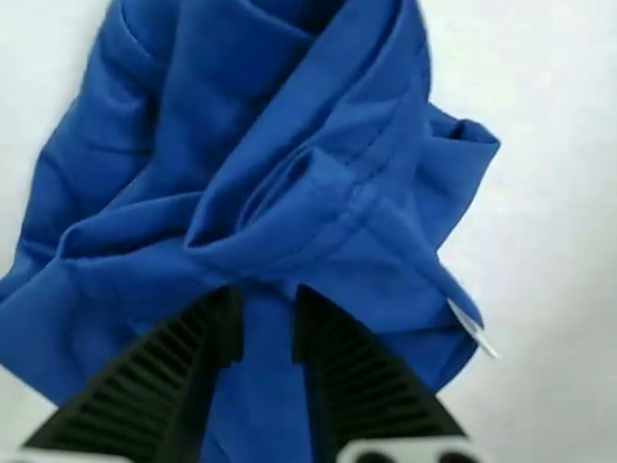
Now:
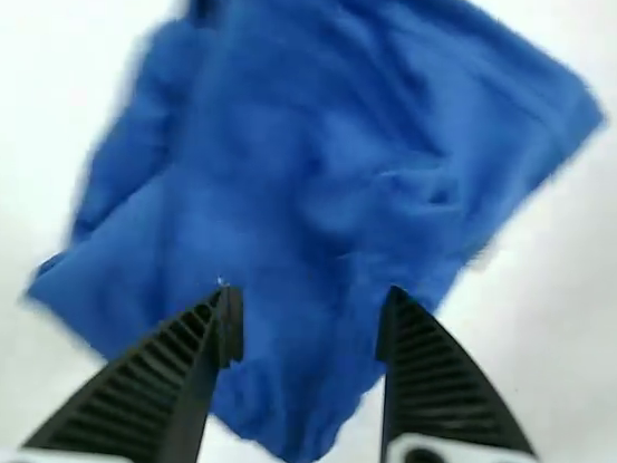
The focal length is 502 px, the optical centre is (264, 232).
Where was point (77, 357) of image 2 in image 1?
hidden
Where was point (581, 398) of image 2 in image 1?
[608, 417]
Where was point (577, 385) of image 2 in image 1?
[604, 403]
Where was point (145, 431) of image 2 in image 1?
on the gripper
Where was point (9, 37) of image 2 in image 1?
out of view
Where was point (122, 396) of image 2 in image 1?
on the gripper
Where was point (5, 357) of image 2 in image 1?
out of view
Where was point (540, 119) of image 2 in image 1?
moved
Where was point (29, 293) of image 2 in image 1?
out of view
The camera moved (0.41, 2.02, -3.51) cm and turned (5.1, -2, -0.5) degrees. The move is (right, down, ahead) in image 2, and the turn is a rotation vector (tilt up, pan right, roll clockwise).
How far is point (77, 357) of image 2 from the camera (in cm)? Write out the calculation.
In image 1: hidden, so can't triangulate
Estimated depth: about 23.8 cm
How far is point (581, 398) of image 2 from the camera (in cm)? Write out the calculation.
In image 1: (608, 417)
Lens distortion: small
With the camera's turn undone = (608, 417) rotated by (-5.1, 2, 0.5) degrees = (647, 479)
Disparity in y = 479 - 398 = 81 px
Pixels from centre = 479 - 232 = 247 px
Depth = (focal length * move down - pixels from centre * move ahead) / disparity = (502 * 2.02 - 247 * (-3.51)) / 81 = (1014.04 - (-866.97)) / 81 = 1881.01 / 81 = 23.2 cm
